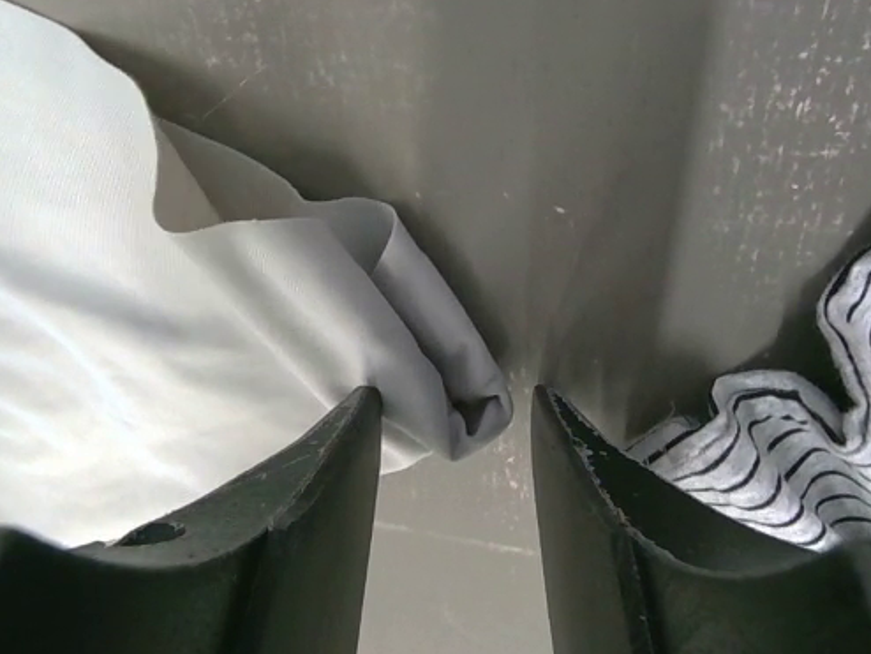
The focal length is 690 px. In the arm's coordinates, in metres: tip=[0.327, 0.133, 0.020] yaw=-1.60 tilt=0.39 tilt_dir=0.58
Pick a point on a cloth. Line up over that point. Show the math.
Cloth: at (138, 314)
Spot straight below the gripper: (455, 401)
Error right in the picture ≈ -0.079 m
Error up in the picture ≈ 0.007 m
Picture right, in the arm's axes = (cos(yaw), sin(yaw)) = (cos(-1.60), sin(-1.60)) = (-0.029, -1.000)
Picture up, in the arm's axes = (-sin(yaw), cos(yaw)) = (1.000, -0.029)
Move = error right * picture right + error up * picture up = -0.079 * (-0.029, -1.000) + 0.007 * (1.000, -0.029) = (0.009, 0.079) m
New position = tip + move = (0.327, 0.133) + (0.009, 0.079) = (0.336, 0.212) m
Distance to move = sqrt(0.009^2 + 0.079^2) = 0.080 m
Lined up before moving (within 0.02 m)? 0.080 >= 0.02, so no
